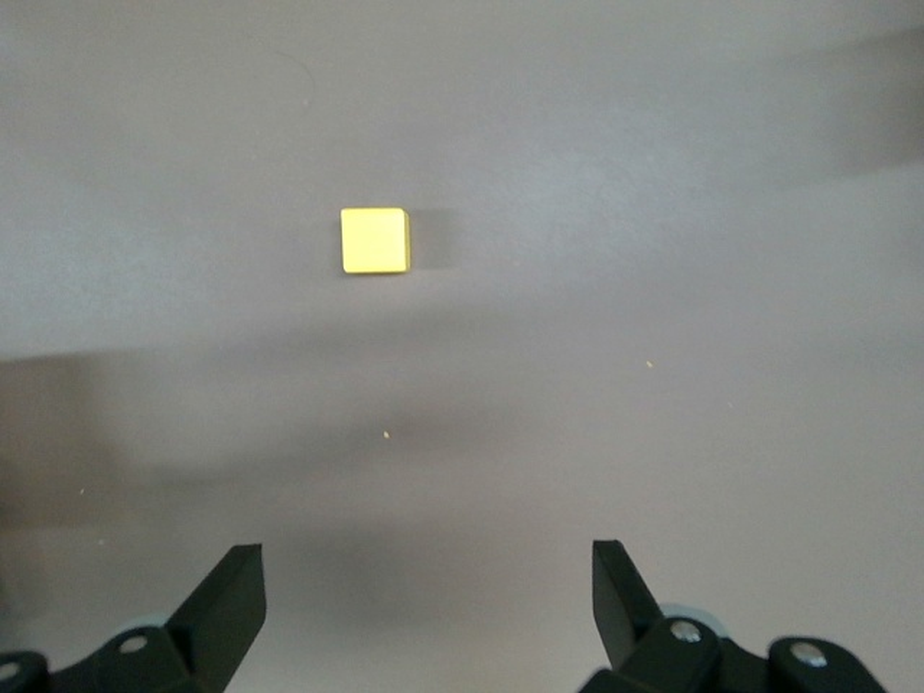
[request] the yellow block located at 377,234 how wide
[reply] about 5.3 centimetres
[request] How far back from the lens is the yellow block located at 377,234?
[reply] about 43.9 centimetres
